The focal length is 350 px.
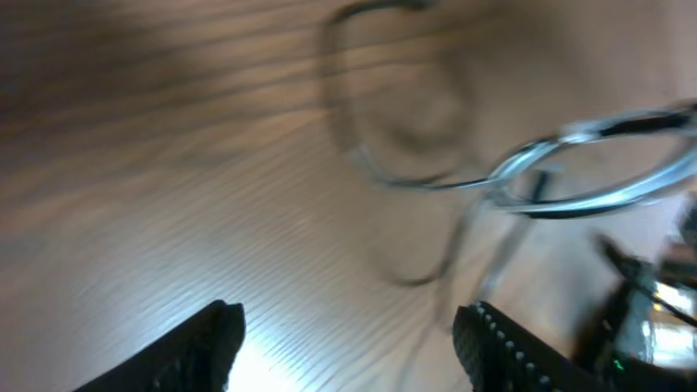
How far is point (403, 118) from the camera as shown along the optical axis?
0.264 m

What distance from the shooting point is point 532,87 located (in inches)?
14.07

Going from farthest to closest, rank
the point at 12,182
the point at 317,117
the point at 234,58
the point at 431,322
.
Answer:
the point at 431,322
the point at 317,117
the point at 234,58
the point at 12,182

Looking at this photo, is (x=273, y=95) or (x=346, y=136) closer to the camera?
(x=273, y=95)

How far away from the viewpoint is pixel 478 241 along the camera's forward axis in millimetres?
314

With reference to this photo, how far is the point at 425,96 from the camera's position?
0.275m

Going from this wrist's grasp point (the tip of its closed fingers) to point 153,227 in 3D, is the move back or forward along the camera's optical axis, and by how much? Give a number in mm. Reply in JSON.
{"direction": "forward", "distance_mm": 80}

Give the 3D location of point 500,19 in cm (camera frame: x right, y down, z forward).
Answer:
(13.9, -16.5, 32.7)

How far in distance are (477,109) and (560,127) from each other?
5.62 inches

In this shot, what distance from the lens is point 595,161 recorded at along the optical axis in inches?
17.22

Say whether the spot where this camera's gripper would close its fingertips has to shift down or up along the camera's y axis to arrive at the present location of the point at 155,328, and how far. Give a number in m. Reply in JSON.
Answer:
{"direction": "down", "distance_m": 0.032}

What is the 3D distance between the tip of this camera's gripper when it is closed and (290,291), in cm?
12.8

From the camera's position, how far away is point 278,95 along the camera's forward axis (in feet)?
0.689

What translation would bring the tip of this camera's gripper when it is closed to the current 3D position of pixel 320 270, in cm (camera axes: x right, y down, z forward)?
(-1.8, 1.4, 13.2)

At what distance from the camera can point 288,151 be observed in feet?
0.701

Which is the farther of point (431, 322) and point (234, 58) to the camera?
point (431, 322)

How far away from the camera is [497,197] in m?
0.327

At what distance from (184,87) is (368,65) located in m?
0.122

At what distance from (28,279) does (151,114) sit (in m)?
0.089

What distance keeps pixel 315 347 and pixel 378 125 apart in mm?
155

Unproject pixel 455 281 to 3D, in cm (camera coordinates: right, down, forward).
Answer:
(8.8, 7.2, 29.8)

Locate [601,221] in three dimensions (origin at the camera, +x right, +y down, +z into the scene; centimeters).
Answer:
(32.1, 3.2, 44.9)

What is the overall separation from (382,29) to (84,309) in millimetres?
242

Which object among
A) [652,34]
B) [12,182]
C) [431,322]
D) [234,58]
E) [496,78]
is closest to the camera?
[12,182]

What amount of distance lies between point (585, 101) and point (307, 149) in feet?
1.237

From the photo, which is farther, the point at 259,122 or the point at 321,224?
the point at 321,224

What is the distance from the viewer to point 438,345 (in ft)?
0.942
